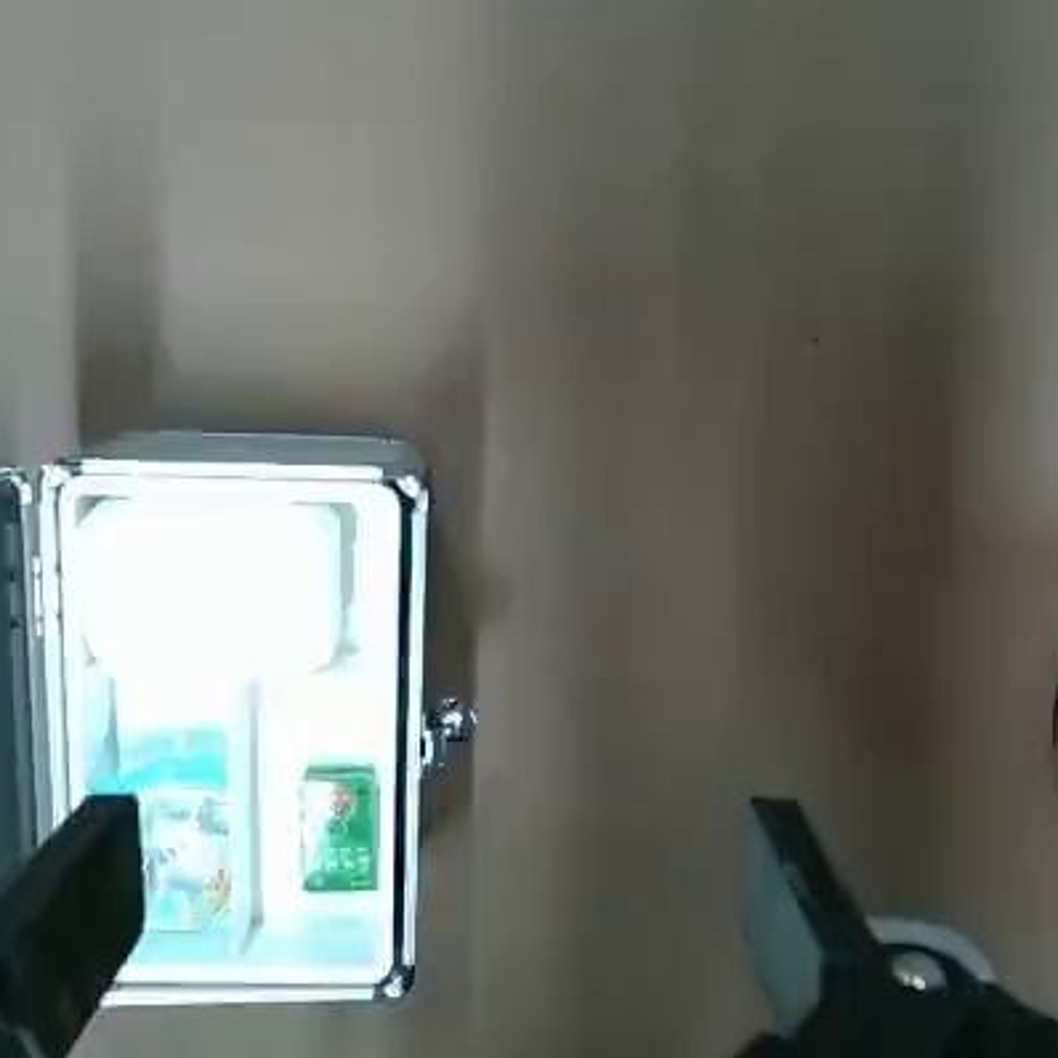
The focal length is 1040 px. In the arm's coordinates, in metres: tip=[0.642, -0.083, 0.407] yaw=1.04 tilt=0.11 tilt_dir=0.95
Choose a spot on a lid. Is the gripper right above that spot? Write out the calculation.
Lid: at (176, 623)
Where the gripper would land: (420, 505)
Error right in the picture ~ -0.106 m
Error up in the picture ~ -0.051 m
Picture right, in the arm's axes = (cos(yaw), sin(yaw)) = (cos(1.04), sin(1.04)) = (0.506, 0.862)
Picture up, in the arm's axes = (-sin(yaw), cos(yaw)) = (-0.862, 0.506)
Move = error right * picture right + error up * picture up = -0.106 * (0.506, 0.862) + (-0.051) * (-0.862, 0.506) = (-0.010, -0.117) m
Goal = tip + move = (0.642, -0.083) + (-0.010, -0.117) = (0.632, -0.200) m
Length of the move = sqrt((-0.010)**2 + (-0.117)**2) = 0.117 m
Lined up (within 0.02 m)? 0.117 >= 0.02, so no
